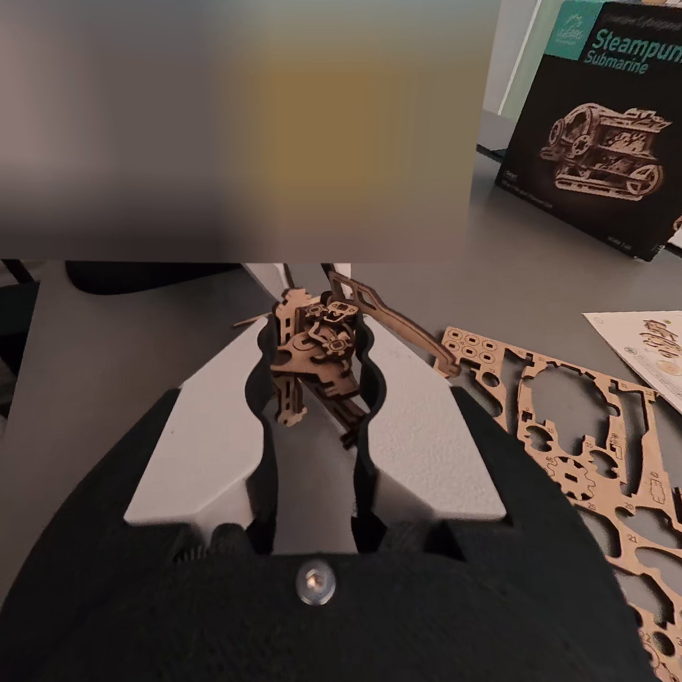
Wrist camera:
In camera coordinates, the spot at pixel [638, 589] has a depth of 0.16 m.
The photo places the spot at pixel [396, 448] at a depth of 0.08 m.
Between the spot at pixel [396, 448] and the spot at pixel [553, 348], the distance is 0.23 m.
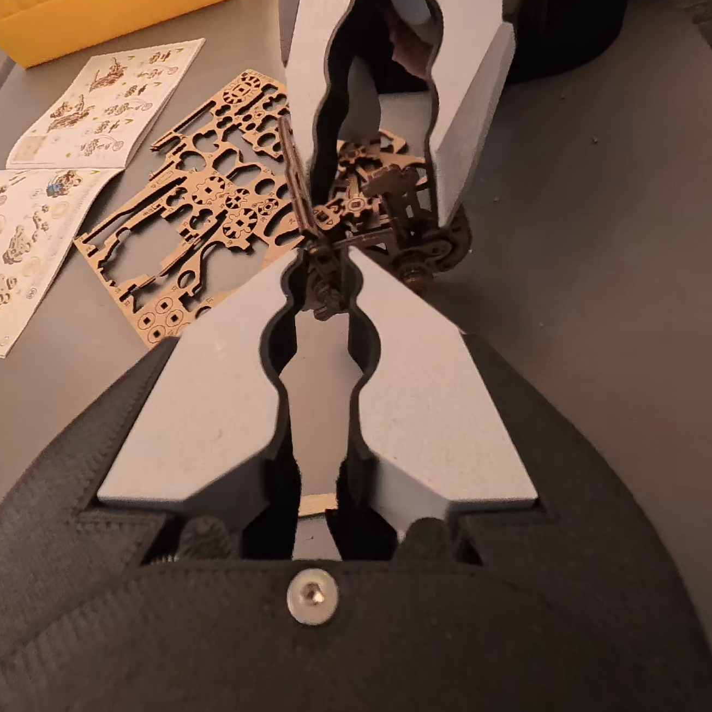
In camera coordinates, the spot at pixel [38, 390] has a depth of 0.24 m.
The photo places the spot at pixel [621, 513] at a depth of 0.07 m.
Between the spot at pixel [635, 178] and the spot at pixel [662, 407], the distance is 0.11 m.
